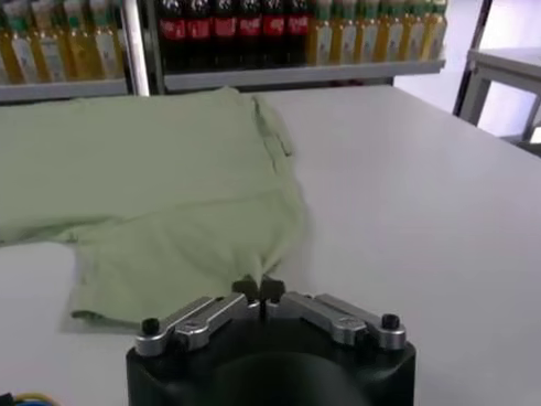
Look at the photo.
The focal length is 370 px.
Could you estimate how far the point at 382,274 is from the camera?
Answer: About 27.8 cm
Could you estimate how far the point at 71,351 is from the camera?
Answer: About 21.3 cm
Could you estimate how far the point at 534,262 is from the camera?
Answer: About 29.0 cm
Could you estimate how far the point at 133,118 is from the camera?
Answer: About 56.2 cm
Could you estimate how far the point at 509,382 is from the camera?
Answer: About 20.4 cm
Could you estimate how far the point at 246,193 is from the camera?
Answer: About 37.3 cm
